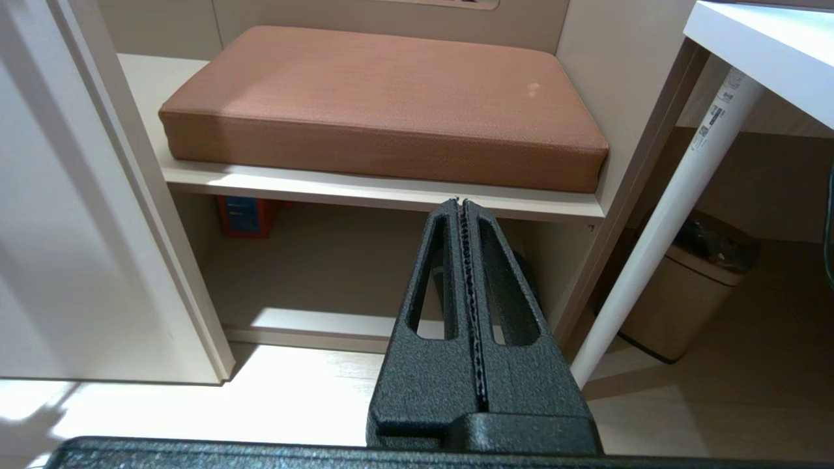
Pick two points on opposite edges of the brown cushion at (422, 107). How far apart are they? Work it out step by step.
Actual size: about 67.5 cm
Edges: (180, 88), (594, 122)
Apparent size = sqrt((594 - 180)^2 + (122 - 88)^2) = 415 px
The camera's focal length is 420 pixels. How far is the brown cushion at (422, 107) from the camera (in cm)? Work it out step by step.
Depth = focal length * actual size / apparent size = 420 * 67.5 / 415 = 68.3 cm
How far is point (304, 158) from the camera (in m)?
0.667
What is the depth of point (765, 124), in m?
1.053
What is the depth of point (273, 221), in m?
1.103
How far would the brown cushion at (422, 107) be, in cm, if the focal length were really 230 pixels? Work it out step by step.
Depth = focal length * actual size / apparent size = 230 * 67.5 / 415 = 37.4 cm
